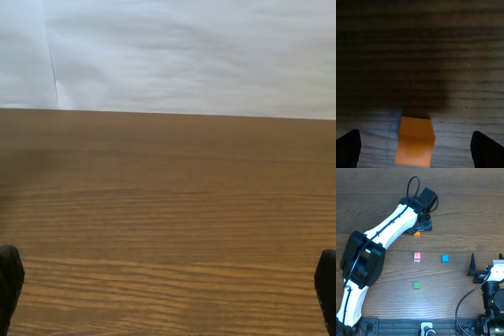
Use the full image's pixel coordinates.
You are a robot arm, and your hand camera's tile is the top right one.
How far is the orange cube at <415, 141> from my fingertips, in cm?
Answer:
Something like 0.9 cm.
